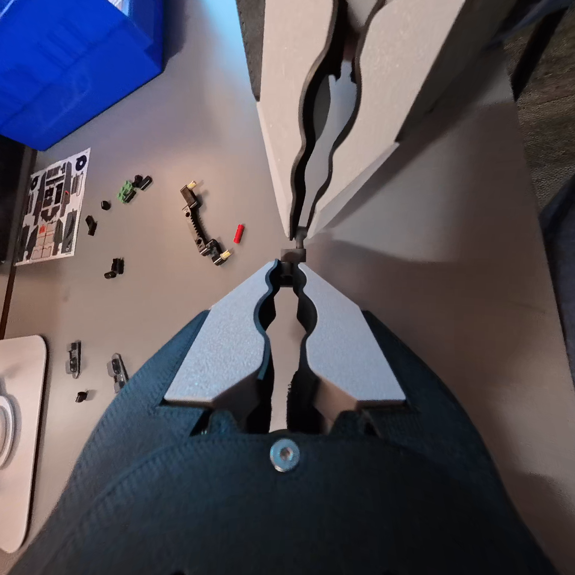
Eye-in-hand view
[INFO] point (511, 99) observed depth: 0.14 meters.
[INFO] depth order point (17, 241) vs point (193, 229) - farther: Point (17, 241).
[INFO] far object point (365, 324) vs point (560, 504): Point (560, 504).
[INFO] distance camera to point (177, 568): 0.04 meters.
